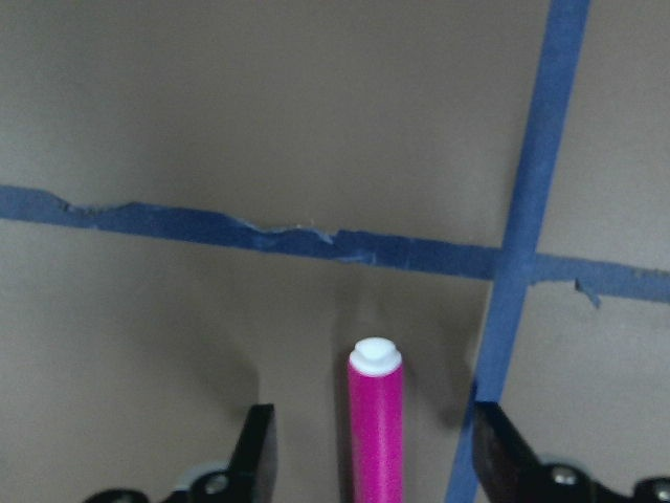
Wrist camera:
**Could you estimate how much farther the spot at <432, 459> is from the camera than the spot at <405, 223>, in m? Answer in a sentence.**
How much farther the spot at <432, 459> is than the spot at <405, 223> from the camera: 0.022 m.

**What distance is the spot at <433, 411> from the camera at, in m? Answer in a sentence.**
The distance between the lens and the spot at <433, 411> is 0.152 m.

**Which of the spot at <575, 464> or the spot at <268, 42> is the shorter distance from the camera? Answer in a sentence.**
When the spot at <575, 464> and the spot at <268, 42> are compared by distance to the camera, the closer is the spot at <268, 42>.

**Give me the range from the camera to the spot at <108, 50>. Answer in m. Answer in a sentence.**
The estimated depth of the spot at <108, 50> from the camera is 0.126 m.

